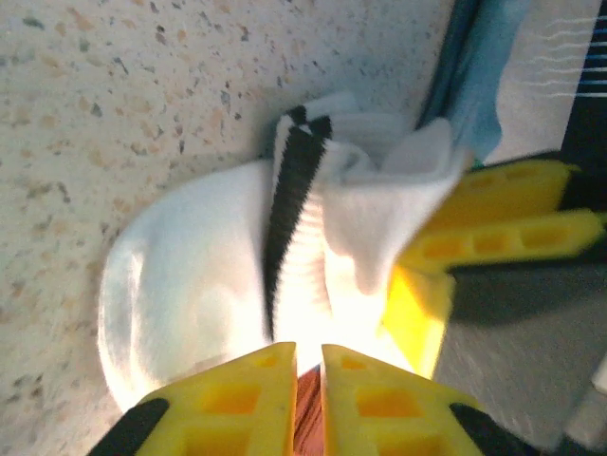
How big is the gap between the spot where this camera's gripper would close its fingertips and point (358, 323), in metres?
0.029

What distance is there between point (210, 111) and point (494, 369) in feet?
0.319

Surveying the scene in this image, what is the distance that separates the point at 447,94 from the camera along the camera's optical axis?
0.609 feet

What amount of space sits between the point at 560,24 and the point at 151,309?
0.451 m

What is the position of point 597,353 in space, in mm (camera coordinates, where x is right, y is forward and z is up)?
(64, 79, -27)

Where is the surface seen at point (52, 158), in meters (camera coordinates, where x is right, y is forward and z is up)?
(-0.050, 0.072, 0.014)

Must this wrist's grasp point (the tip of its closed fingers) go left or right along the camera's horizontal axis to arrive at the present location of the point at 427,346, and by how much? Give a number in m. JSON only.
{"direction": "right", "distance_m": 0.031}

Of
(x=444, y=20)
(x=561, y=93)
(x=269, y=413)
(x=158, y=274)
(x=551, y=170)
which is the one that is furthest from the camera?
(x=561, y=93)

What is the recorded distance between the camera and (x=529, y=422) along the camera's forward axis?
0.309 ft

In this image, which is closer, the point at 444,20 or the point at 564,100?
the point at 444,20

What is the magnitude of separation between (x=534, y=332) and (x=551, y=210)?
47mm

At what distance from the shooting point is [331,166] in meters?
0.104

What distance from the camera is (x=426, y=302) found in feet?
0.298

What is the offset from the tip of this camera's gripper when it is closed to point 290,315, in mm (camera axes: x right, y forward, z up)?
(-5, 30, 5)

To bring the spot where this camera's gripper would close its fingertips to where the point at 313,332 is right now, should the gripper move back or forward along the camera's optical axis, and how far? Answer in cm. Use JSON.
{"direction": "forward", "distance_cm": 3.9}

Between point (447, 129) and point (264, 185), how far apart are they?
0.056 meters

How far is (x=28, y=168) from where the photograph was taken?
70 millimetres

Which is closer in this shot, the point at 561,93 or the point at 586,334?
the point at 586,334

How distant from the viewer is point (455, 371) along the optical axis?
0.096 meters

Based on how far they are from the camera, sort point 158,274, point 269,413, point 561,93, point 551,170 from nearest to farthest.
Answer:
1. point 269,413
2. point 158,274
3. point 551,170
4. point 561,93

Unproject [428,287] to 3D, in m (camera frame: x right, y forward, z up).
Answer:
(0.030, 0.089, -0.014)

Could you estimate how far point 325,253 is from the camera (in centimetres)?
11.4

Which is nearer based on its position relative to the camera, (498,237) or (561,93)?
(498,237)

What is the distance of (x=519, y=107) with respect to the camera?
318 millimetres

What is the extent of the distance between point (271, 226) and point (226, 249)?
0.017 m

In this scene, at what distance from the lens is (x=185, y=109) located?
91mm

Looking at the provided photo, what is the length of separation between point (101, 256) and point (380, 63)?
124mm
